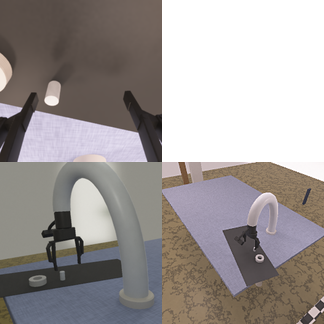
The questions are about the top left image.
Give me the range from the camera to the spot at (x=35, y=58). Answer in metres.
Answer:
The range from the camera to the spot at (x=35, y=58) is 0.16 metres.
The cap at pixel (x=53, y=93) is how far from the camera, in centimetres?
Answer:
Relative to the camera, the cap at pixel (x=53, y=93) sits at a depth of 17 centimetres.
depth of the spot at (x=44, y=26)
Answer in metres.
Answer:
The spot at (x=44, y=26) appears at a camera distance of 0.14 metres.
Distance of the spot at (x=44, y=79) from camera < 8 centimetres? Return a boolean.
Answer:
False
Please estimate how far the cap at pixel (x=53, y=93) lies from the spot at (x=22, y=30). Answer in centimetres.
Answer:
A straight line from the cap at pixel (x=53, y=93) to the spot at (x=22, y=30) would be 8 centimetres long.
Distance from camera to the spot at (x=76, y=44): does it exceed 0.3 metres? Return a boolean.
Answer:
False
